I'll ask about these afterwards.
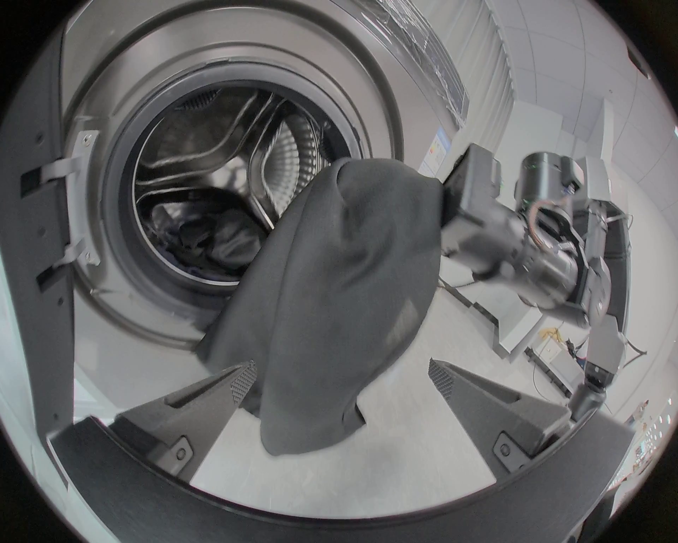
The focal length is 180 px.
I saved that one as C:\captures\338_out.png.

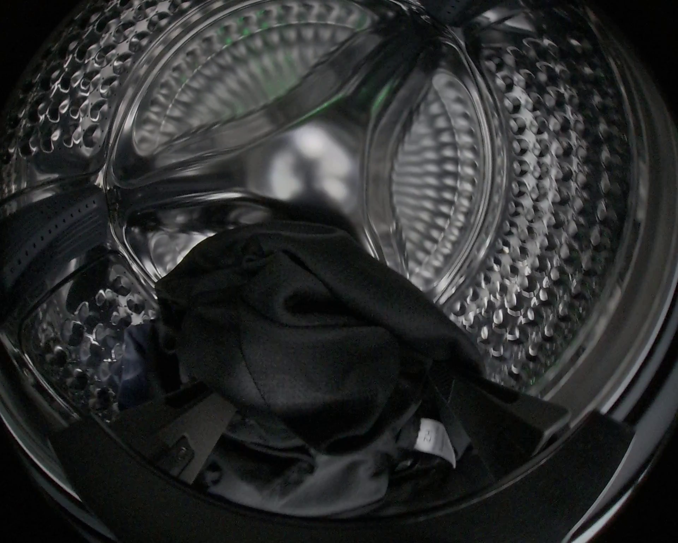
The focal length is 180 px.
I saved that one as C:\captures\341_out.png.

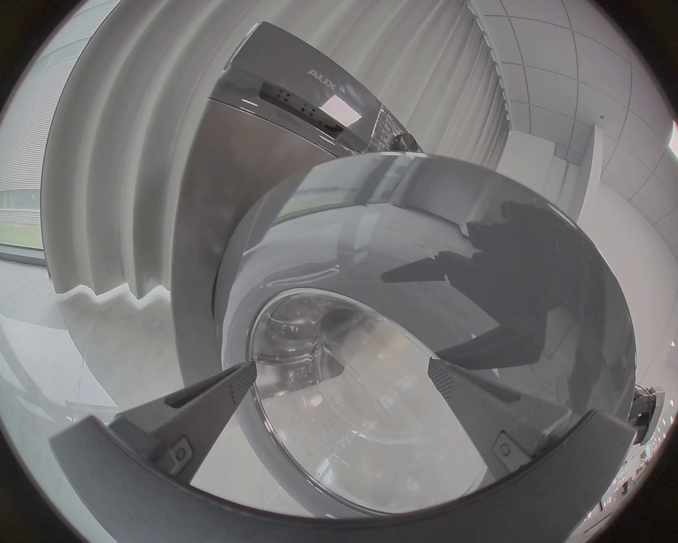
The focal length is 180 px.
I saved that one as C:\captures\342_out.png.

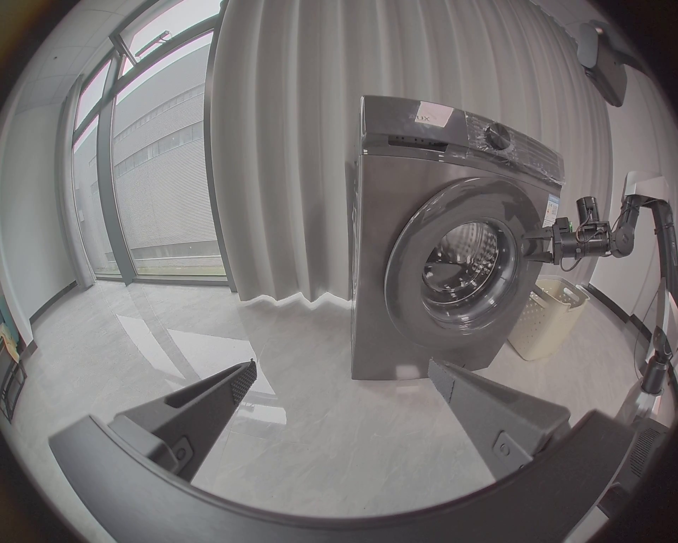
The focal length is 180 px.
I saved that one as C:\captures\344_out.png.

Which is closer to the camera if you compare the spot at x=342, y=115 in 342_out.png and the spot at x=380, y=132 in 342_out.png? the spot at x=342, y=115 in 342_out.png
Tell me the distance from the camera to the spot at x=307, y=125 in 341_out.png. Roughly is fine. 4 in
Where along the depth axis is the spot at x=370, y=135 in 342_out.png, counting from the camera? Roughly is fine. 9 in
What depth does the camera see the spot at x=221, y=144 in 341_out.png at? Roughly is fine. 4 in
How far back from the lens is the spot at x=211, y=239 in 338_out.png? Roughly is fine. 12 in
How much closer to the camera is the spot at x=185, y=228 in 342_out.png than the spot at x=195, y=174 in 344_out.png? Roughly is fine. 29 in
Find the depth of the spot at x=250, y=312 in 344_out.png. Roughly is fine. 40 in
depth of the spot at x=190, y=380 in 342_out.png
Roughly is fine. 12 in
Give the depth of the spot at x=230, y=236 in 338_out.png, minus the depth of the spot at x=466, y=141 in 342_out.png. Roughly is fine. -35 in
